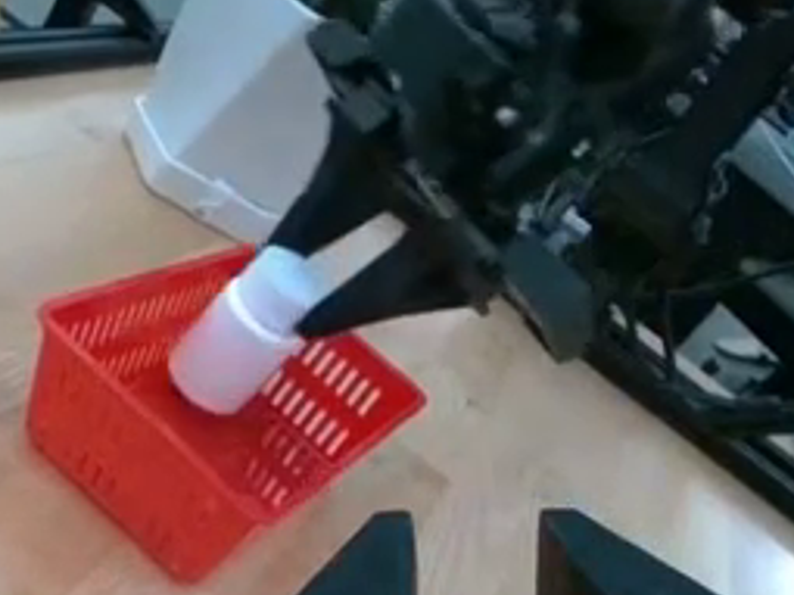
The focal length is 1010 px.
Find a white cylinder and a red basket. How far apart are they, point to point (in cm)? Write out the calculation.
White cylinder: at (238, 341), depth ~ 42.2 cm
Red basket: at (197, 478), depth ~ 34.9 cm
Difference in the image plane ~ 4.9 cm
Depth difference = 42.2 - 34.9 = 7.3 cm
Straight-line distance = sqrt(difference in the image plane**2 + depth difference**2) = sqrt(4.9**2 + 7.3**2) = 8.8 cm
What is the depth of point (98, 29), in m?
0.69
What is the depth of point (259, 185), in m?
0.60
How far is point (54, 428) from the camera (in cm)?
37.1
